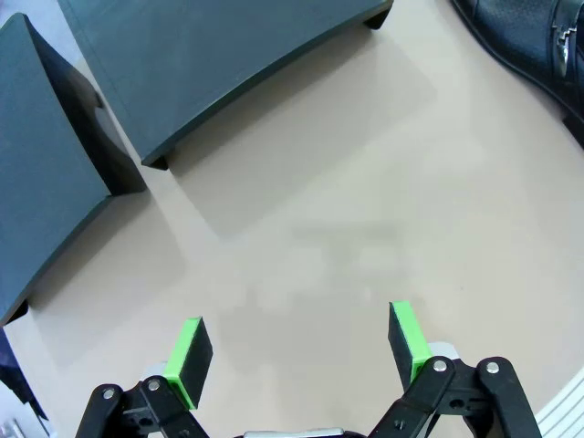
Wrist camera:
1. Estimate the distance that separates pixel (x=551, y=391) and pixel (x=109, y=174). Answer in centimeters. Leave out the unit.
41.3
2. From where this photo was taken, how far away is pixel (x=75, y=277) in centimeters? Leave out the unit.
28.0
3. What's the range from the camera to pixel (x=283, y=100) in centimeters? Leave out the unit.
26.3
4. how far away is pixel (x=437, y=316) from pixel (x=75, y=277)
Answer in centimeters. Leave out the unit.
33.1
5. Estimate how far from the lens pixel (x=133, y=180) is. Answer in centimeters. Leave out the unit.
26.1
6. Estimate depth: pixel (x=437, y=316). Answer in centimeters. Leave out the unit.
22.9
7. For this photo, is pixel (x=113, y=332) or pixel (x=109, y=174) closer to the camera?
pixel (x=109, y=174)
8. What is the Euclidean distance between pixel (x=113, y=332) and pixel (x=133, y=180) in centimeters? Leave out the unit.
14.2
